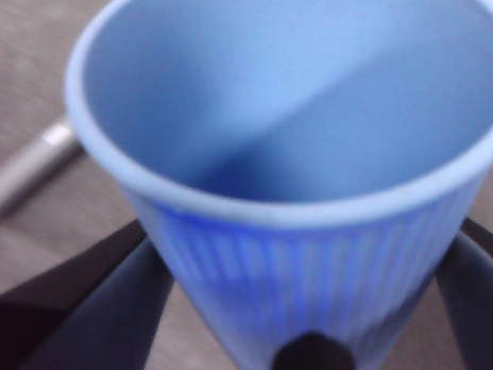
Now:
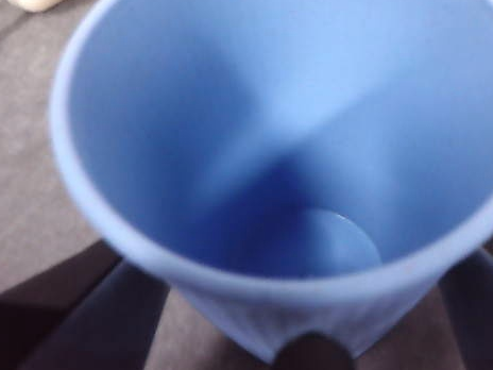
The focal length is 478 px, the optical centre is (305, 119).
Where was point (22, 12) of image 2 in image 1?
hidden
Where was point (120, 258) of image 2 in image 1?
on the gripper
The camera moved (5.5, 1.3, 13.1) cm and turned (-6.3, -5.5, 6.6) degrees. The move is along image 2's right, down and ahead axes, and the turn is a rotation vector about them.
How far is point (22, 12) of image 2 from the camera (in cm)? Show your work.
Match in image 1: hidden, so can't triangulate
Depth ≈ 25.0 cm
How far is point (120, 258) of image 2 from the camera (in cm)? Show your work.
Match in image 1: it moves with the camera, so can't triangulate
Depth ≈ 10.3 cm
